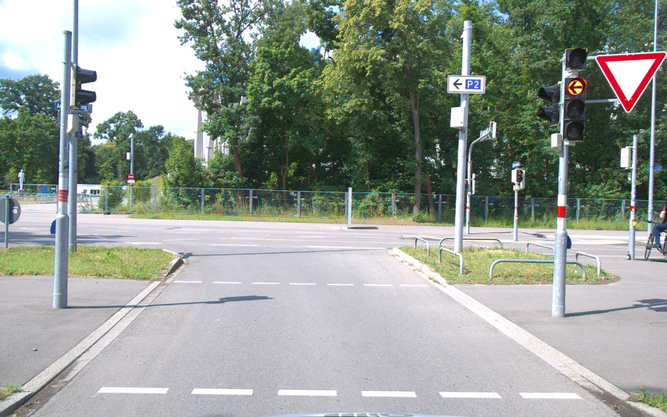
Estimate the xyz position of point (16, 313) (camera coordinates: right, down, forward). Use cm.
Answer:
(-399, 128, 695)

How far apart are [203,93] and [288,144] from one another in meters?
9.07

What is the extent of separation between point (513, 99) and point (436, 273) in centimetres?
4515

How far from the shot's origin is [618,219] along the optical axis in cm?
3916

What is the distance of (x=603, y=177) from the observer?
44.4 m

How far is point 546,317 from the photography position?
7641 millimetres

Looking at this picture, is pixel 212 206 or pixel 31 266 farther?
pixel 212 206

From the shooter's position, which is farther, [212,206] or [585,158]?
[585,158]

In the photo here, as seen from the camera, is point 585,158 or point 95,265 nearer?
point 95,265

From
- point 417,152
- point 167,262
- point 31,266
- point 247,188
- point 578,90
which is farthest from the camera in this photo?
point 247,188

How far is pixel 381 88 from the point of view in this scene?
42692mm

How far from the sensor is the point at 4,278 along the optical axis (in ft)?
32.6

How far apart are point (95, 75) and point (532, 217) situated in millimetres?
35784

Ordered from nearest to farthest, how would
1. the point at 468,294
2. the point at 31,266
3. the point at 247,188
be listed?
the point at 468,294 → the point at 31,266 → the point at 247,188

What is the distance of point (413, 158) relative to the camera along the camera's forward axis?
4308 cm

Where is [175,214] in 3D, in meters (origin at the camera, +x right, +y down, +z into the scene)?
(-11.94, 0.63, 40.91)

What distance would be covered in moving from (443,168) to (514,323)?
37942mm

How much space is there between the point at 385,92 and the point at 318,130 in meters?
5.73

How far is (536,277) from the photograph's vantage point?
11051mm

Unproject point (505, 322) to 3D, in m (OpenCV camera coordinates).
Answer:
(2.18, 1.46, 7.31)

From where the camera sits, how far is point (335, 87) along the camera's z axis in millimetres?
41667

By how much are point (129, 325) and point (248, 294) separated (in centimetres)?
252

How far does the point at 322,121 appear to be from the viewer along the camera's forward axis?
154 ft
